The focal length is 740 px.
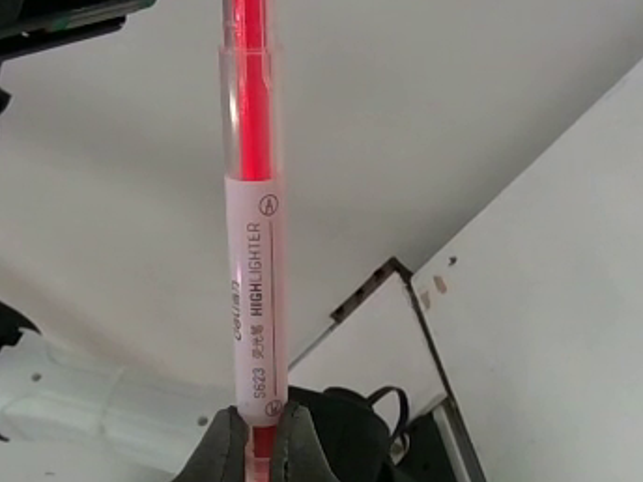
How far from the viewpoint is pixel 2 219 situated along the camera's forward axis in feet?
2.215

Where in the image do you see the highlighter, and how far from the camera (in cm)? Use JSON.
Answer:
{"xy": [251, 249], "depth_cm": 12.4}

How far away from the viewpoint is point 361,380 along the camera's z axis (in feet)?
2.156

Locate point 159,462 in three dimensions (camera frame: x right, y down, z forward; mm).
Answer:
(-99, 135, 437)

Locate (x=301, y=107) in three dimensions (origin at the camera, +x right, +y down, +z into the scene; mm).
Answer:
(-18, -115, 663)

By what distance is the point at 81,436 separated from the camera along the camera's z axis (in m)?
0.449

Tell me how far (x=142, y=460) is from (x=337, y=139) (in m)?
0.349

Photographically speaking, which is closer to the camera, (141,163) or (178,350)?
(141,163)

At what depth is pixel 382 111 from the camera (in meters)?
0.669

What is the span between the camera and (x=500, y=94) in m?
0.667

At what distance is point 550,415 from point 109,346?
1.537 ft

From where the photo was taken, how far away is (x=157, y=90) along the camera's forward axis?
24.93 inches

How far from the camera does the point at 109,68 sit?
618 millimetres

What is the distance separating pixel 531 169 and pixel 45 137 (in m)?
0.420

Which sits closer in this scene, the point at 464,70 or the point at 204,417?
the point at 204,417

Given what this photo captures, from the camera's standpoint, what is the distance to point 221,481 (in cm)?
9.8

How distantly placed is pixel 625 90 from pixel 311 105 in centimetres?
25.8

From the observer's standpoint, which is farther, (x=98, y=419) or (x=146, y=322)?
(x=146, y=322)
